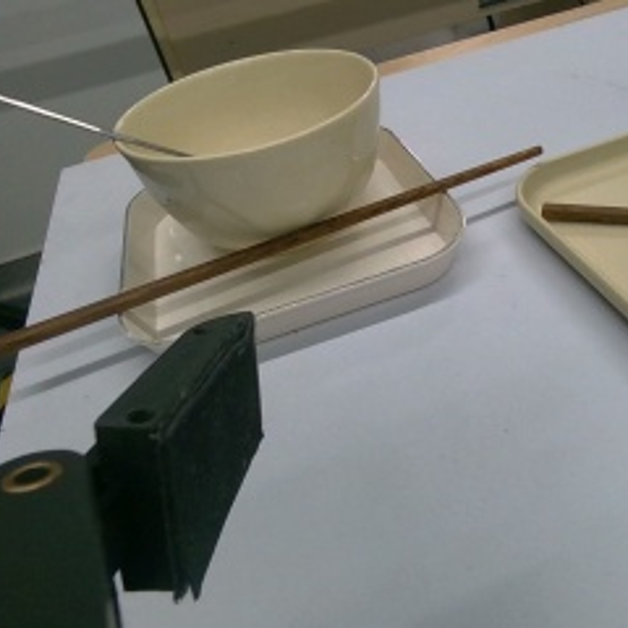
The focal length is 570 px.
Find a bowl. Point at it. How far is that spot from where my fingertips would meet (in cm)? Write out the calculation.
Where the fingertips would meet: pixel (445, 346), depth ~ 11.2 cm
Bowl: pixel (270, 116), depth ~ 30.6 cm
Ahead = object depth - fingertip depth = 30.6 - 11.2 = 19.4 cm
Right of the fingertips ~ -7.6 cm
Down from the fingertips ~ -11.3 cm
Straight-line distance = sqrt(ahead**2 + right**2 + down**2) = sqrt(19.4**2 + (-7.6)**2 + (-11.3)**2) = 23.7 cm
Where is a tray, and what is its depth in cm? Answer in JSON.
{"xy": [286, 286], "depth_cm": 25.3}
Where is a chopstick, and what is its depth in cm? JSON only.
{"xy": [19, 338], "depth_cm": 21.9}
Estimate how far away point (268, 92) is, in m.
0.302
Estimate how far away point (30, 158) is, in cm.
127.8
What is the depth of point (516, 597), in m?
0.144
